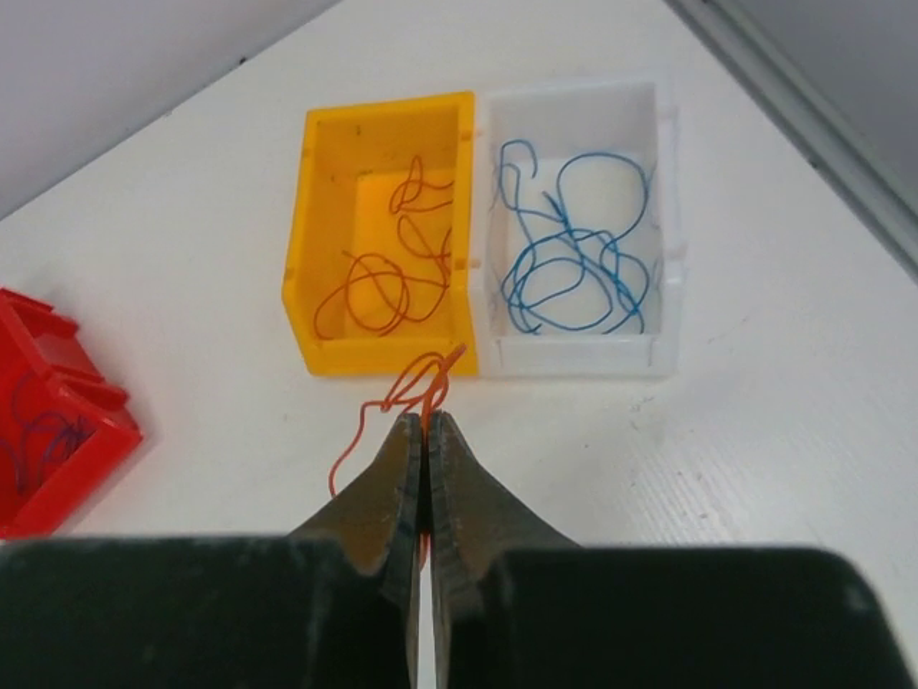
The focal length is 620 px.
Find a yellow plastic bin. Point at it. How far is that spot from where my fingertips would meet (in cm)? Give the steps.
Where the fingertips would meet: at (421, 417), depth ≈ 14.9 cm
Yellow plastic bin: at (377, 251), depth ≈ 47.3 cm
Ahead = object depth - fingertip depth = 47.3 - 14.9 = 32.4 cm
Right of the fingertips ≈ -3.6 cm
Down from the fingertips ≈ -8.8 cm
Total distance = √(ahead² + right² + down²) = √(32.4² + (-3.6)² + (-8.8)²) = 33.8 cm
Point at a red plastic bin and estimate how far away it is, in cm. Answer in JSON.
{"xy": [17, 427], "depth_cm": 51.7}
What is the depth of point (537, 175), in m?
0.45
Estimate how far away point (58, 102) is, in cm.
54.6
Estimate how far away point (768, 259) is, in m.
0.40
